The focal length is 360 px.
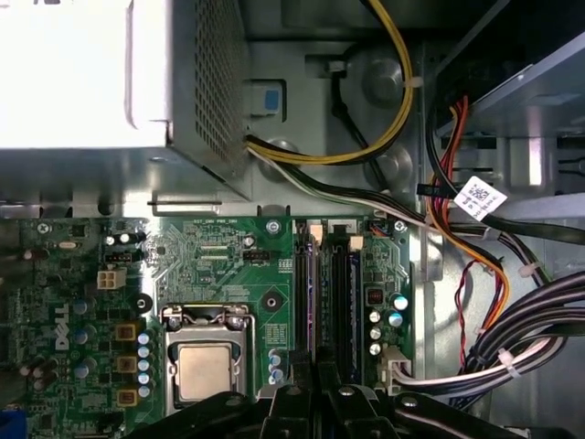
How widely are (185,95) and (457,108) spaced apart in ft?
0.48

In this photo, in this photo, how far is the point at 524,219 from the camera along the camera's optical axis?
0.13 metres

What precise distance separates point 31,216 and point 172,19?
0.643 feet

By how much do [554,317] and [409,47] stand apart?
165 mm

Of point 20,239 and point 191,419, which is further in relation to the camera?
point 20,239

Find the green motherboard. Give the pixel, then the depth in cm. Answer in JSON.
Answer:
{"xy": [220, 265], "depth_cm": 20.8}

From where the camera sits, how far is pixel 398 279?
207mm

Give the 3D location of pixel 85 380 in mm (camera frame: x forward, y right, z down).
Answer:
(206, -117, 90)

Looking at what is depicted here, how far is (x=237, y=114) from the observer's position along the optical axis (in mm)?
161

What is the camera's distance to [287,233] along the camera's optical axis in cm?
20.8

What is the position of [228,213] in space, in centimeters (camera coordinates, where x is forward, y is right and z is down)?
(21.3, -3.7, -0.6)

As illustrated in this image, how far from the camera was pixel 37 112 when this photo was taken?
6.8cm

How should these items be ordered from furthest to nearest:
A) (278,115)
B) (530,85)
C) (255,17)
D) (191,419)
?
(278,115), (255,17), (530,85), (191,419)

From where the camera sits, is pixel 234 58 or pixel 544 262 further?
pixel 544 262

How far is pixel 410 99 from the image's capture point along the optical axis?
171 millimetres

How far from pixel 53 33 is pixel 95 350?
0.619 ft

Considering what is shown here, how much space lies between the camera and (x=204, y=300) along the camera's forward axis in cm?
20.7

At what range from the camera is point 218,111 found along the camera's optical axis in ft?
0.38
